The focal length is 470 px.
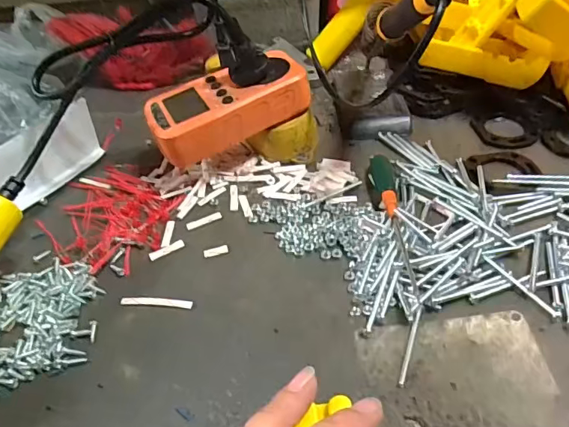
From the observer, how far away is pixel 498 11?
0.45 m

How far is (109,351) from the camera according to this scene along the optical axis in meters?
0.29

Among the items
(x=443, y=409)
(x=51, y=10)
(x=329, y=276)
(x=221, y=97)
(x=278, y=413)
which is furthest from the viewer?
(x=51, y=10)

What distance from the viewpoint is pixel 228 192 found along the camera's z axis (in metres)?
0.39

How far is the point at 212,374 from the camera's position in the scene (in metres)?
0.28

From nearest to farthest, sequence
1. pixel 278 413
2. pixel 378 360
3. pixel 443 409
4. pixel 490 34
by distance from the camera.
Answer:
pixel 278 413, pixel 443 409, pixel 378 360, pixel 490 34

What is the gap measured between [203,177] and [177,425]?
0.20m

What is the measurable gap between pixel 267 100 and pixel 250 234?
10.5 centimetres

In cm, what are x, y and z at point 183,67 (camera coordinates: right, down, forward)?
(-11.5, -16.6, 54.1)

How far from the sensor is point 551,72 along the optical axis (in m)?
0.45

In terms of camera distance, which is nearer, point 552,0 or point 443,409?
point 443,409

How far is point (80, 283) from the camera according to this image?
0.33 meters

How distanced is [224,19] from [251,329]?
0.22 meters

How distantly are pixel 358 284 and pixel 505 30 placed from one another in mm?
316

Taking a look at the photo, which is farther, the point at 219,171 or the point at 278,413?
the point at 219,171

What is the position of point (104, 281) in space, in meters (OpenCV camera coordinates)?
(-0.128, 0.048, 0.336)

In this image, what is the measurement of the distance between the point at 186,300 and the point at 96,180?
163 millimetres

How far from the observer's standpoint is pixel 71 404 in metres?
0.27

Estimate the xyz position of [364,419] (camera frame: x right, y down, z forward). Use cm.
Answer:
(3.2, 8.2, 19.0)

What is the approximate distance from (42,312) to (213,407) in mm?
137

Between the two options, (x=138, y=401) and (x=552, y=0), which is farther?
(x=552, y=0)

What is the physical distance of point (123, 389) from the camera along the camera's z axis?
276 mm

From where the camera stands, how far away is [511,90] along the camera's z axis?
0.44m
